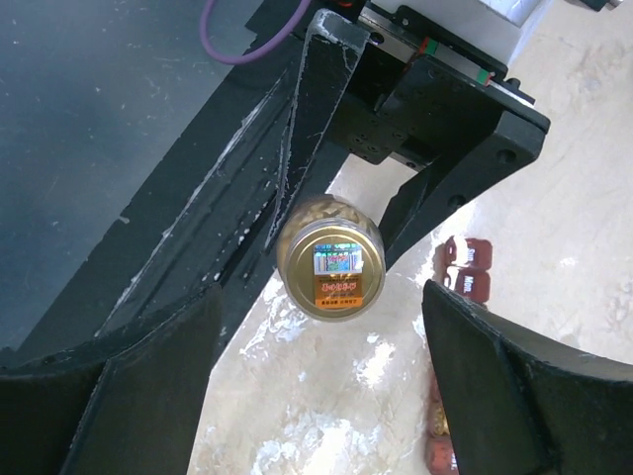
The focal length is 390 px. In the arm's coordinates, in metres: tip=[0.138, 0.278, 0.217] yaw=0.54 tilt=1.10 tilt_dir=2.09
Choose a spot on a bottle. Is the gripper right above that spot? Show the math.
Bottle: at (330, 251)
Spot straight below the gripper: (320, 290)
Error right in the picture ~ 0.004 m
Error up in the picture ~ 0.014 m
Picture right, in the arm's axes = (cos(yaw), sin(yaw)) = (cos(0.54), sin(0.54)) = (0.858, 0.514)
Picture up, in the arm's axes = (-sin(yaw), cos(yaw)) = (-0.514, 0.858)
Move = error right * picture right + error up * picture up = 0.004 * (0.858, 0.514) + 0.014 * (-0.514, 0.858) = (-0.004, 0.014) m
Target = tip + move = (0.138, 0.278) + (-0.004, 0.014) = (0.134, 0.292) m
Length of the move = sqrt((-0.004)**2 + 0.014**2) = 0.015 m
Lined up (within 0.02 m)? 0.015 < 0.02, so yes
